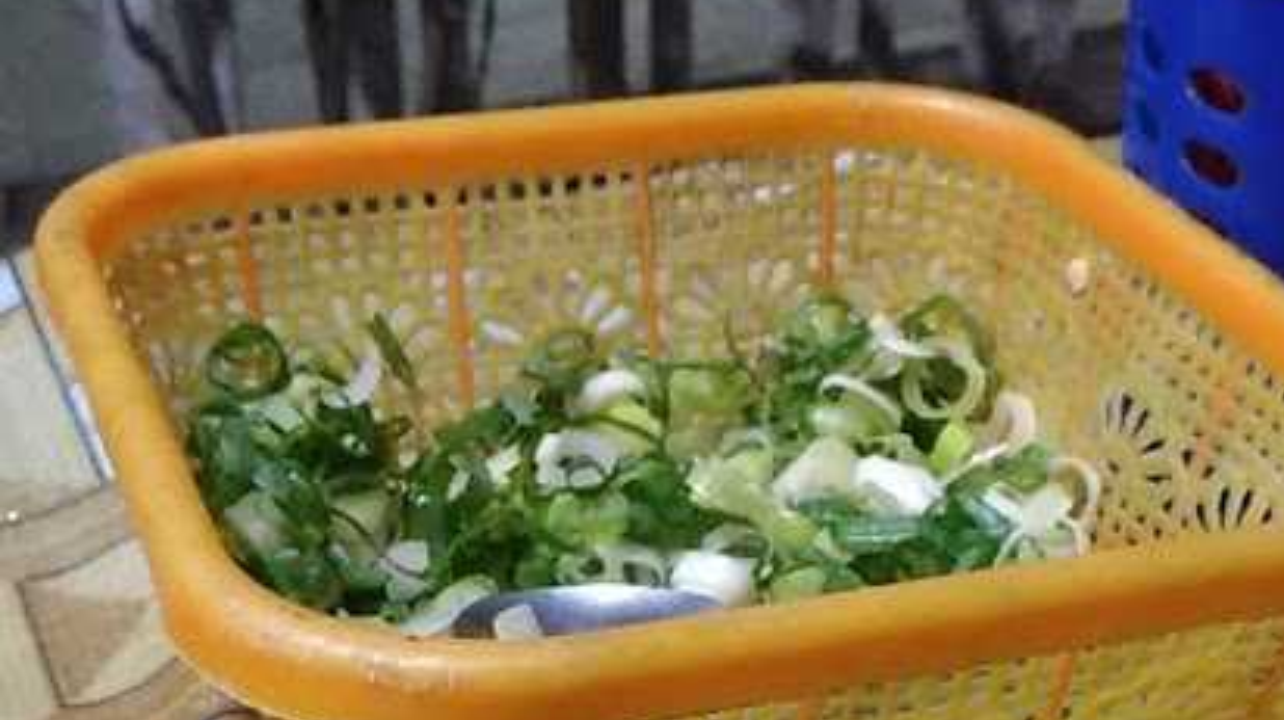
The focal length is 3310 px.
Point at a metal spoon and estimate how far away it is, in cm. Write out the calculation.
Position in the image: (571, 612)
Edge pixels: (450, 624), (718, 603)
Size in the image = √((718 - 450)² + (624 - 603)²) = 269 px
Physical size ≈ 3.9 cm
Distance = focal length × physical size / size in the image = 3310 × 3.9 / 269 = 48.0 cm
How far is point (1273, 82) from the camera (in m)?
0.535
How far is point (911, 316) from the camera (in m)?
0.576
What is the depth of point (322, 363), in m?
0.547
